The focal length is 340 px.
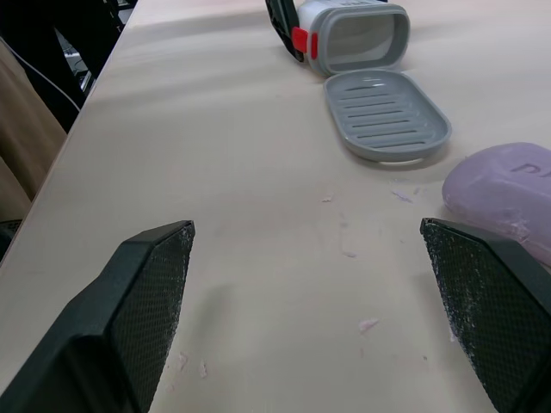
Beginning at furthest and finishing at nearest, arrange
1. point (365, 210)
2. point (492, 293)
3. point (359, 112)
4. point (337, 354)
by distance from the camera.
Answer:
point (359, 112) → point (365, 210) → point (337, 354) → point (492, 293)

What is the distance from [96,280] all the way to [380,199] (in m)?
0.117

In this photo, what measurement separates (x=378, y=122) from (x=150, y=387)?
173mm

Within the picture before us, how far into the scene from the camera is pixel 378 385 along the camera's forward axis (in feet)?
0.309

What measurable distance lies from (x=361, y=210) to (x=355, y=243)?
0.77 inches

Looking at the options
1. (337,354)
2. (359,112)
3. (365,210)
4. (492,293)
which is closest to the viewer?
(492,293)

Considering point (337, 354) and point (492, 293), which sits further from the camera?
point (337, 354)

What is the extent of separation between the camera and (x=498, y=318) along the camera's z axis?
0.068 metres

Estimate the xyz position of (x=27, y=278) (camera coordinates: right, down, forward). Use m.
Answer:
(-0.099, 0.028, 0.132)

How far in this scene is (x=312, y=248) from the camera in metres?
0.131

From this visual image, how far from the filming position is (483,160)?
13.5 centimetres

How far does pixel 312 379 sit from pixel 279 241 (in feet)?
0.173

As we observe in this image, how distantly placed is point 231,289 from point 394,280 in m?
0.058

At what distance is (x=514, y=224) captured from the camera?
112 millimetres

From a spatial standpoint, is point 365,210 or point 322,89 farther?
point 322,89

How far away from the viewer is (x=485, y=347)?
0.237 ft

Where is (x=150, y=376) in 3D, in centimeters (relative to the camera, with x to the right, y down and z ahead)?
(-2.7, 3.6, 7.1)

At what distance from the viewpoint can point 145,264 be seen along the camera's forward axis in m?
0.069

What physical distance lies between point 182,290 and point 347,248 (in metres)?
0.064

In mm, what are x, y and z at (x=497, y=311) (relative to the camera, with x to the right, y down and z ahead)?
(45, 21, 69)

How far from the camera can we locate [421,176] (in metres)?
0.158

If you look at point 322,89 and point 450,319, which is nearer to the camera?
point 450,319

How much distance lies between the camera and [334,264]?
124 millimetres
